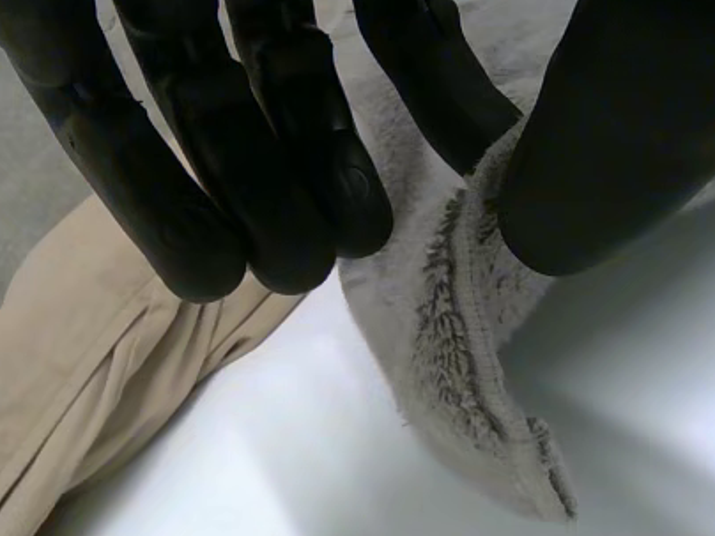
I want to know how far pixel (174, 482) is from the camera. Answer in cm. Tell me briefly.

Maybe 30.3 cm.

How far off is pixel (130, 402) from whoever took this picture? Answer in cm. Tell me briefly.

Roughly 30.8 cm from the viewpoint.

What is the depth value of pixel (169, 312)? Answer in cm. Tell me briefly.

Pixel (169, 312) sits about 31.2 cm away.

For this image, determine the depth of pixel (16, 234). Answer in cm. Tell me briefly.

Close to 54.6 cm.

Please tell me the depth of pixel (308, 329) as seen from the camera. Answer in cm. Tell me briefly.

Estimated at 32.7 cm.

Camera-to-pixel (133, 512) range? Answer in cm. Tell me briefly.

Estimated at 30.3 cm.

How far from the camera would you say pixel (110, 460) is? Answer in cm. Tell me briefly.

Roughly 31.7 cm.

